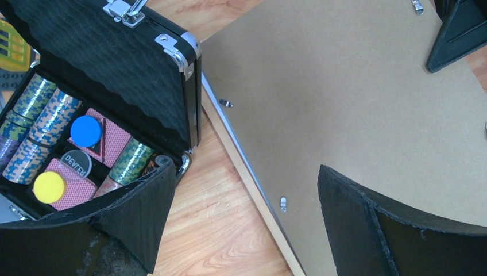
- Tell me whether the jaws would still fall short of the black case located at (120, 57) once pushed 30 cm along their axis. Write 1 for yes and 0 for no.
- 0
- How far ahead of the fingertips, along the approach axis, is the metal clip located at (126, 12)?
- roughly 4.1 in
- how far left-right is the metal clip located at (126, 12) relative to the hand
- left by 3.4 in
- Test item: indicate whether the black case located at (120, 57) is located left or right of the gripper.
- left
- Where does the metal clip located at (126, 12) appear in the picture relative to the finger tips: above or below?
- above
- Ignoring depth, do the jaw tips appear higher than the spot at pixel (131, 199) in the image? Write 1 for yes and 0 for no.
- 1
